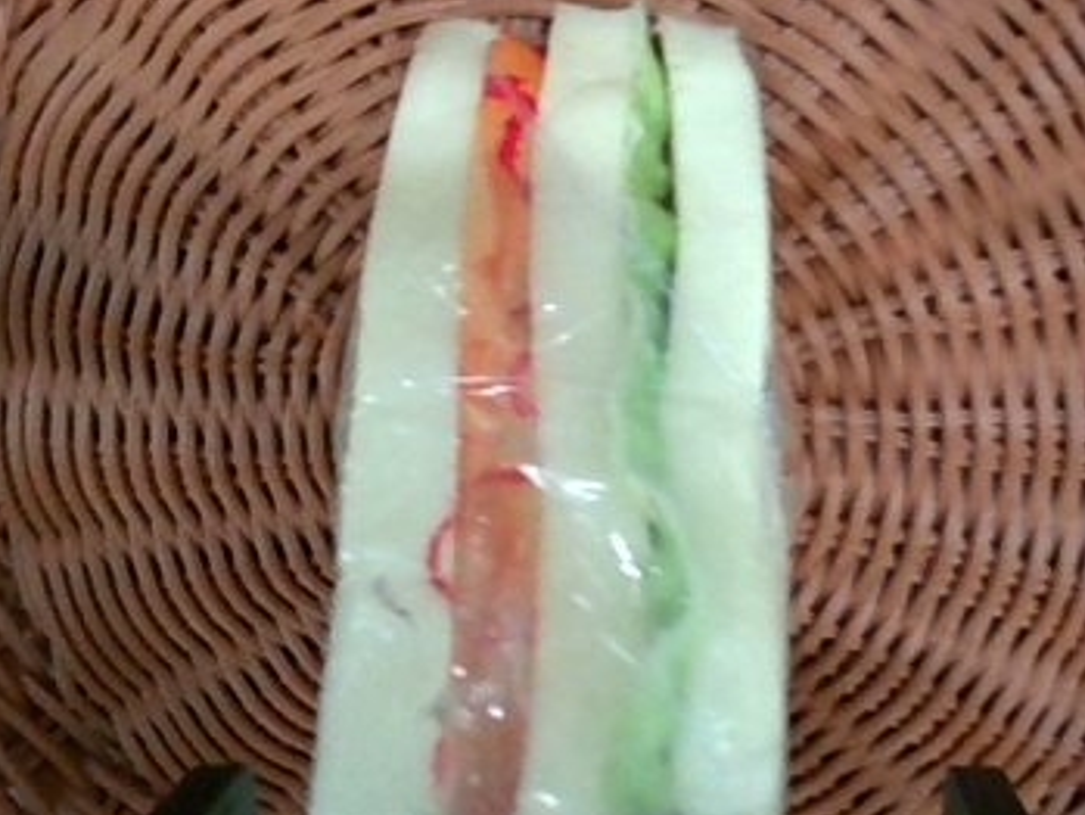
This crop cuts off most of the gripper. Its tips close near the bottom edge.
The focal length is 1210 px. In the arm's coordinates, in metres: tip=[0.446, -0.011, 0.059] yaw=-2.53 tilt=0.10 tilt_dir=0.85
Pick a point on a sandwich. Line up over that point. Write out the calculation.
Sandwich: at (570, 698)
Where the gripper would land: (609, 791)
Offset right in the image: about 0.001 m
Offset up in the image: about 0.028 m
Image right, in the arm's axes = (cos(yaw), sin(yaw)) = (cos(-2.53), sin(-2.53)) = (-0.819, -0.574)
Image up, in the arm's axes = (-sin(yaw), cos(yaw)) = (0.574, -0.819)
Move = offset right * image right + offset up * image up = 0.001 * (-0.819, -0.574) + 0.028 * (0.574, -0.819) = (0.015, -0.024) m
New position = tip + move = (0.446, -0.011) + (0.015, -0.024) = (0.461, -0.035) m
Distance to move = sqrt(0.015^2 + (-0.024)^2) = 0.028 m
Lined up before moving (within 0.02 m)? 0.028 >= 0.02, so no
